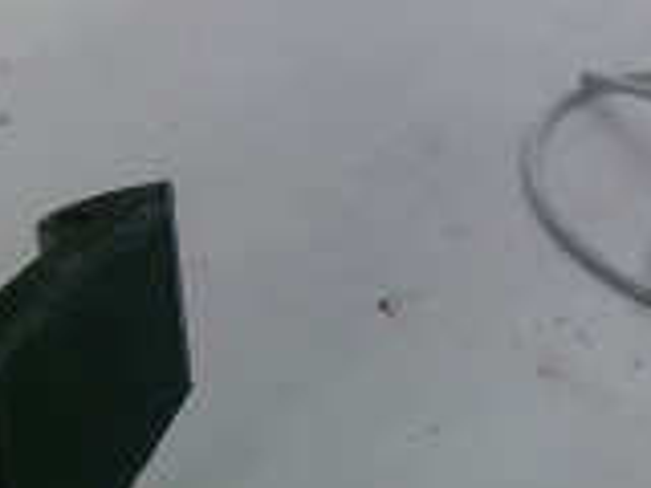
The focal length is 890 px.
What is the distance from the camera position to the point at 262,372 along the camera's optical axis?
0.25 meters

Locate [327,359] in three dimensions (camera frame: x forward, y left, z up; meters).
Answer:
(0.249, -0.001, -0.032)

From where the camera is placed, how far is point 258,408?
238 millimetres

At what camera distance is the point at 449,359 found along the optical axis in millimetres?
249

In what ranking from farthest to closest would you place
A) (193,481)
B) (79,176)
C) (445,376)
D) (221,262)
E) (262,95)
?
(262,95), (79,176), (221,262), (445,376), (193,481)

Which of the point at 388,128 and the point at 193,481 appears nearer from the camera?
the point at 193,481

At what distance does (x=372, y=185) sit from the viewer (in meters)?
0.30

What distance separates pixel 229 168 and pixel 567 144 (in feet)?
0.40

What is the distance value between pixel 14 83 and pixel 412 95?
0.15m

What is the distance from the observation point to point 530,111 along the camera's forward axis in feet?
1.10

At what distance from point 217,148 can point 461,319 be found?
0.359ft

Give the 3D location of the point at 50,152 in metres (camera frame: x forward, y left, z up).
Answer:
(0.311, 0.090, 0.031)

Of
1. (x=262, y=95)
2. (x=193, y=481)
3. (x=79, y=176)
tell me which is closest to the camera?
(x=193, y=481)

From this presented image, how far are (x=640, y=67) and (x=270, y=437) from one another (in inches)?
9.09

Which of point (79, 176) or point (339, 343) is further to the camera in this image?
point (79, 176)

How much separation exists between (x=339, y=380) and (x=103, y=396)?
0.17 metres

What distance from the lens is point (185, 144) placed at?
315 mm

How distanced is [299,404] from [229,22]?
0.638ft

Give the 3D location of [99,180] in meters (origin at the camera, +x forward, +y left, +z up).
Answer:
(0.301, 0.072, 0.021)

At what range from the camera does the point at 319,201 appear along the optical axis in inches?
11.63

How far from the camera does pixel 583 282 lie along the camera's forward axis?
0.887ft

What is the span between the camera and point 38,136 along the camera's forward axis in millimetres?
317
